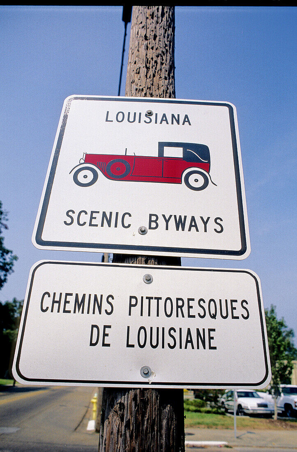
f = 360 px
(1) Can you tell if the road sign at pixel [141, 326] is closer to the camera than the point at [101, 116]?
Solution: Yes.
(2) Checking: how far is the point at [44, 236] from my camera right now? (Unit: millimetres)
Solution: It's 935 millimetres away.
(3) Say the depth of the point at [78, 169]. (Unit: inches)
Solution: It's about 40.2 inches away.
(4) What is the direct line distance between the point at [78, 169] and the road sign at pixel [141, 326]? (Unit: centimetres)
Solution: It comes to 47.3 centimetres.
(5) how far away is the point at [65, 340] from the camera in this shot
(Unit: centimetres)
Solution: 83.6 centimetres.
